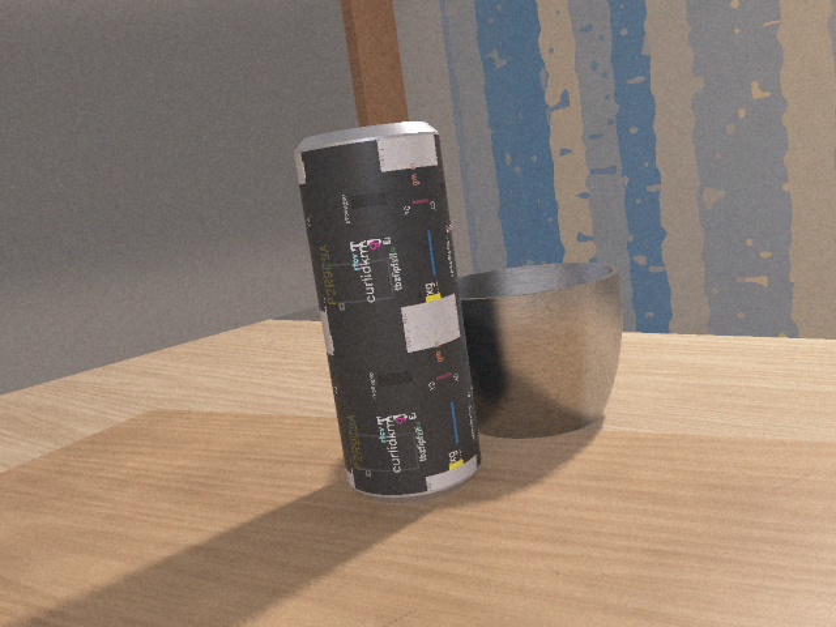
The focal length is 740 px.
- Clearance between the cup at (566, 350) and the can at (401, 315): 1 centimetre
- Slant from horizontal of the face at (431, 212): 90 deg
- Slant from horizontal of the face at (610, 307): 88 deg
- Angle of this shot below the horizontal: 10 deg
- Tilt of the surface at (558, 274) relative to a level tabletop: 90 deg
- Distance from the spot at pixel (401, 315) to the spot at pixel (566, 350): 8 centimetres
